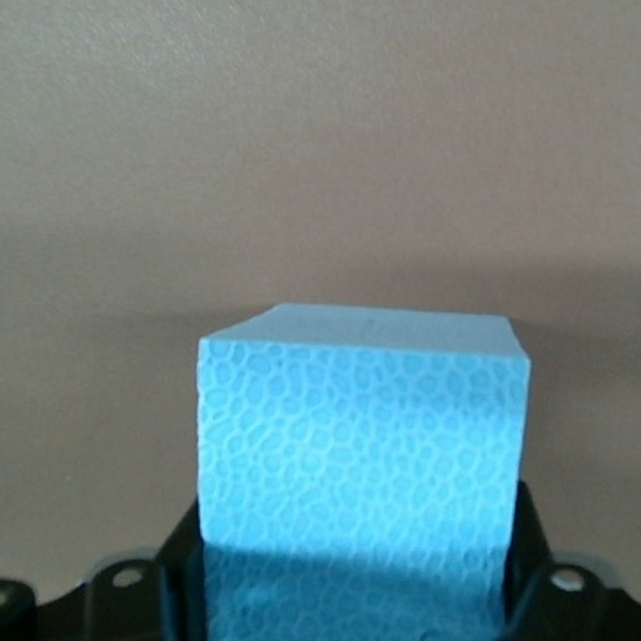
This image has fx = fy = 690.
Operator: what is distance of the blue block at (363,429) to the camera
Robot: 12.5 cm
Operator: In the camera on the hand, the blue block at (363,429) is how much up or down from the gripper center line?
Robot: up by 3.4 cm
